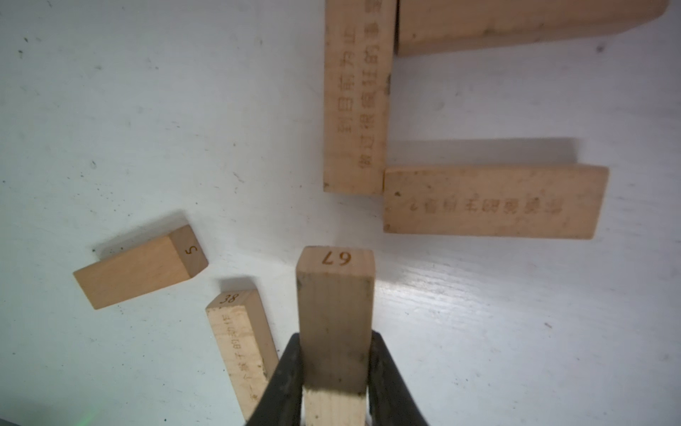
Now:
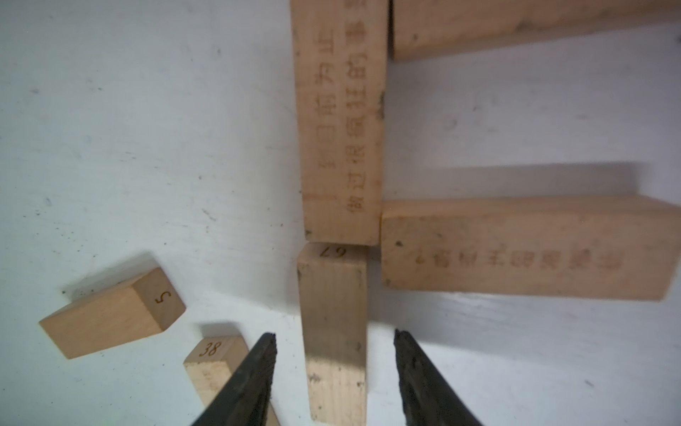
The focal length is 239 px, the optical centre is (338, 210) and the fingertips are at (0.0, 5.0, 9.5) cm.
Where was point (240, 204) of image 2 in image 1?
[267, 168]
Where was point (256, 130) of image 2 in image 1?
[286, 106]
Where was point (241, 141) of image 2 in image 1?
[272, 114]
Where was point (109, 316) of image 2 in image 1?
[143, 264]
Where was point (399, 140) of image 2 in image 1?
[399, 115]
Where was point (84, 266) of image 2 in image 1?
[118, 224]
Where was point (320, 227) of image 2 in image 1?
[336, 180]
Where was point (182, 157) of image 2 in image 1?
[221, 127]
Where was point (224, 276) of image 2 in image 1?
[247, 232]
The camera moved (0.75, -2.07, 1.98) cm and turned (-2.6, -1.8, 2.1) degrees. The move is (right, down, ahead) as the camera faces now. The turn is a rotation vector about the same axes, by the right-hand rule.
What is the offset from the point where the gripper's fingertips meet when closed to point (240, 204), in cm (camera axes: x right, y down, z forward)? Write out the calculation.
In image 1: (267, 168)
Lens distortion: small
Corrected for the turn = (267, 168) rotated by (2.6, 1.8, -2.1) degrees = (273, 160)
Disparity in y = 160 − 204 = -44 px
Pixels from centre = 160 − 210 = -50 px
Depth = (focal length × move down − pixels from centre × move ahead) / disparity = (239 × (-2.07) − (-50) × 1.98) / (-44) = (-494.73 − (-99)) / (-44) = -395.73 / (-44) = 9.0 cm
Right of the camera = (x − centre x) × depth / focal length = (240 − 338) × 9.0 / 239 = -3.7 cm
Down from the camera = (y − centre y) × depth / focal length = (204 − 210) × 9.0 / 239 = -0.2 cm
From the fingertips = (right, down, depth) − fingertips = (-3.7, -0.2, 9.0) − (0.0, 5.0, 9.5) = (-3.7, -5.2, -0.5) cm
Is that point where the fingertips would close? no
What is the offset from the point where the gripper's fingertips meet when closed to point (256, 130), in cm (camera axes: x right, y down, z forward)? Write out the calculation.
In image 1: (286, 106)
Lens distortion: small, but non-square pixels can throw off triangulation
Estimated depth ≈ 8.4 cm
Right of the camera ≈ -2.9 cm
Down from the camera ≈ -2.6 cm
From the fingertips = (right, down, depth) − fingertips = (-2.9, -2.6, 8.4) − (0.0, 5.0, 9.5) = (-2.9, -7.6, -1.1) cm
Is that point where the fingertips would close? no
